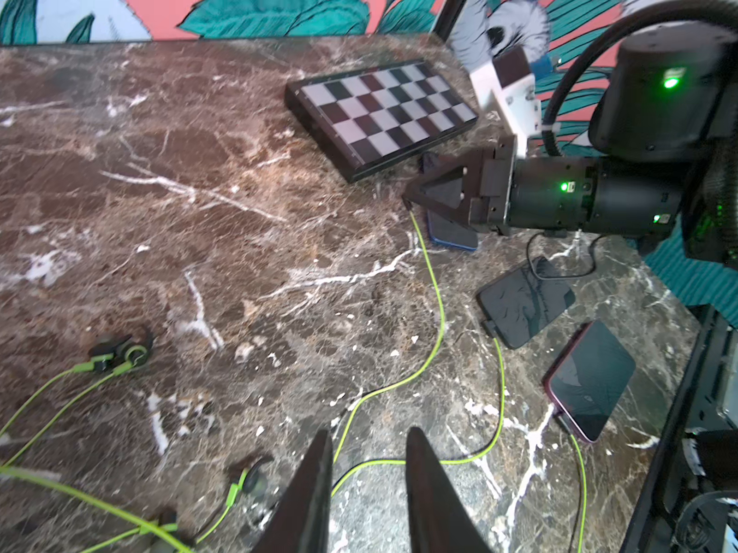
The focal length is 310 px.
How far must the end effector travel sideways and vertically to aim directly at the black-and-white checkerboard plate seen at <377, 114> in millimeters? Use signs: + is right and up.
12, 72
What's the remaining forward stroke to the black phone seen at <592, 371> in millimeters?
213
What is the forward (approach-axis) distance from the jaw tips to the black-and-white checkerboard plate in millimeters?
398
State the lateral offset of the black phone seen at <592, 371> with respect to the gripper tips. I need it in millimeters. Use signs: + is right.
266
